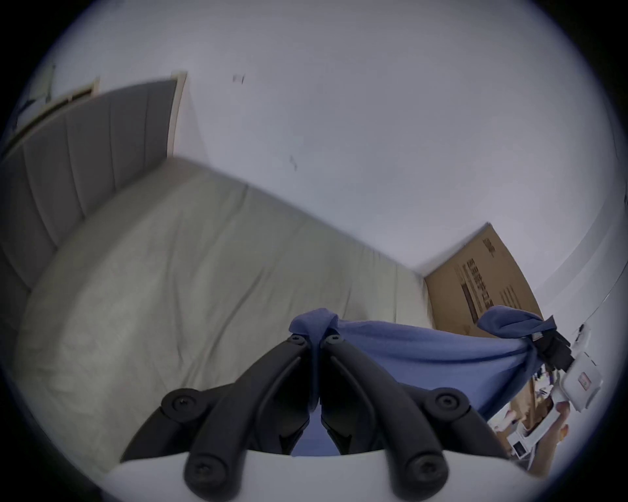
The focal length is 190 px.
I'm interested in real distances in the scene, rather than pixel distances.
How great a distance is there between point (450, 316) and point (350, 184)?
778mm

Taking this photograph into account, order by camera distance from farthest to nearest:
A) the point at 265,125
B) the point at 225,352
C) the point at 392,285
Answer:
the point at 392,285, the point at 265,125, the point at 225,352

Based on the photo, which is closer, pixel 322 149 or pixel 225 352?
pixel 225 352

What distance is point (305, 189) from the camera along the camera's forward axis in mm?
720

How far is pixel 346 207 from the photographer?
0.749m

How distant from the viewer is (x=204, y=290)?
0.422 m

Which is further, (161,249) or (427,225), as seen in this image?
(427,225)

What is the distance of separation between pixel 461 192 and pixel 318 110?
0.658 meters

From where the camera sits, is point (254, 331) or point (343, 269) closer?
point (254, 331)

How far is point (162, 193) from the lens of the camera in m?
0.544

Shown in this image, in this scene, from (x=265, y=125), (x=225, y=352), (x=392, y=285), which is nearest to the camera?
(x=225, y=352)

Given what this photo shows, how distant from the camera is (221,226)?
583 mm

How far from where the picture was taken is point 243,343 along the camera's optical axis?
1.274ft

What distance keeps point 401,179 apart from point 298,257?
19.45 inches

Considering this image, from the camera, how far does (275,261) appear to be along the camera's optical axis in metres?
0.599

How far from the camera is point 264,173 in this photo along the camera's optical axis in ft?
2.260

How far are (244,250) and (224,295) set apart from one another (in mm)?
174

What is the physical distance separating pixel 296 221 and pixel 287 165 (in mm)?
241

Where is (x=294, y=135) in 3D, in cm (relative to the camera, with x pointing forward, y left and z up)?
(58.1, 7.0, 41.6)

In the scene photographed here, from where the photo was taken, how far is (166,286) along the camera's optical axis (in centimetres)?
37.2

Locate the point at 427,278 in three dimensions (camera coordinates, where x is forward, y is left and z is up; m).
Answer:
(0.978, -0.683, -0.161)

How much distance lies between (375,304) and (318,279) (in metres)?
0.252

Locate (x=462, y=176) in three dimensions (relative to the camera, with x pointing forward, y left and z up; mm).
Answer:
(561, -604, 307)
